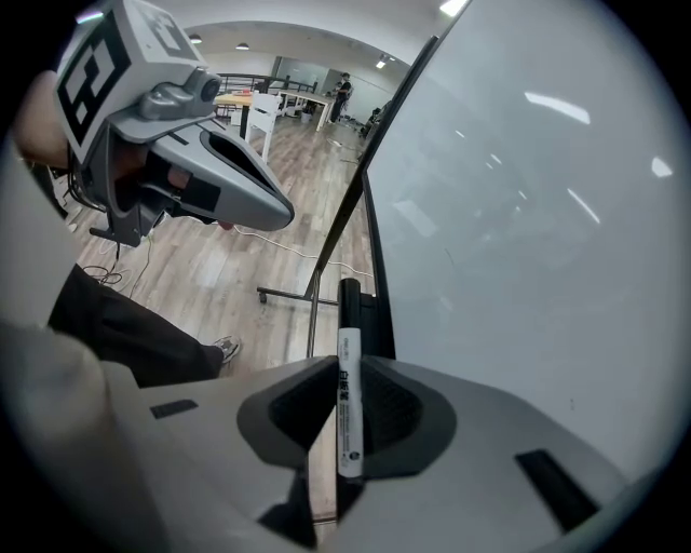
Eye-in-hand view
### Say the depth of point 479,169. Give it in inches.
3 in or so.

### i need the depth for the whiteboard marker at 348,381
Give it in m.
That's 0.11 m.

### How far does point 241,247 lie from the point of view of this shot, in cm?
Point 241,247 sits about 102 cm away.

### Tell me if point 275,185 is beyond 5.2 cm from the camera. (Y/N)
Y

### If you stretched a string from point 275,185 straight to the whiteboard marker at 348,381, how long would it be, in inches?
I'd say 6 in.

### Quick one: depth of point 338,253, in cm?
Its depth is about 135 cm.

